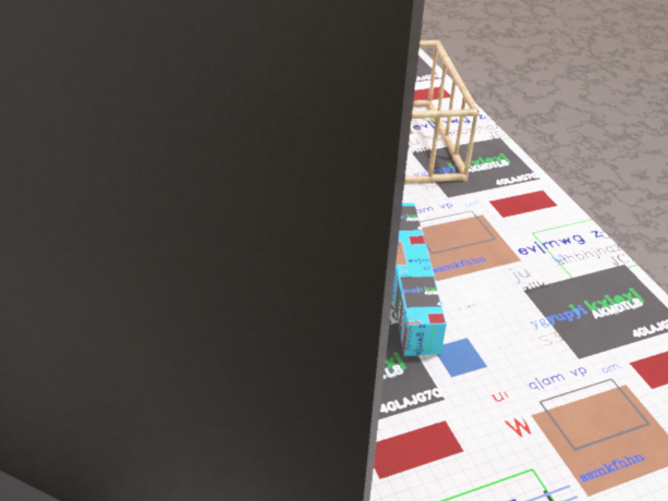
- Tell me the distance between the camera and the box at (416, 291).
- 29.8 in.
- Straight-line distance, the box at (416, 291) to the point at (434, 106)?
- 16.6 in.
- Which one is more distant from the lens: the point at (80, 365) or the point at (432, 273)?
- The point at (432, 273).
